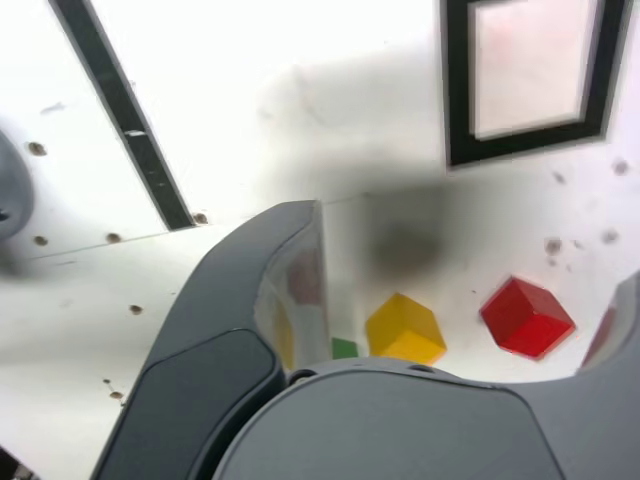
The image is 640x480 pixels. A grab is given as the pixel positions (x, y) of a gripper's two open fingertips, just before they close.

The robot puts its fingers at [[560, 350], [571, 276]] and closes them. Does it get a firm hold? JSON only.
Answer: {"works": false, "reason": "slips"}

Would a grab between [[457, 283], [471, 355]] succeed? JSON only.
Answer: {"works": false, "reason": "slips"}

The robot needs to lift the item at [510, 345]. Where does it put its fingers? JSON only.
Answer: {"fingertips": [[478, 340], [551, 268]]}

